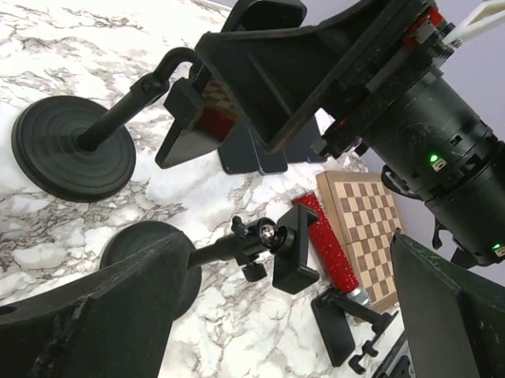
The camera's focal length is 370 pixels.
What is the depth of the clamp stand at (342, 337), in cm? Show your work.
Real size ≈ 10.7 cm
Opposite edges: (332, 365), (356, 302)
Size in the image = √((356 − 332)² + (365 − 302)²) = 67 px
Depth = focal length × real size ÷ size in the image = 370 × 10.7 ÷ 67 = 59.1 cm
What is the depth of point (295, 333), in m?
0.549
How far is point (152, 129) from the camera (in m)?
0.460
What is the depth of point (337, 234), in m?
0.698
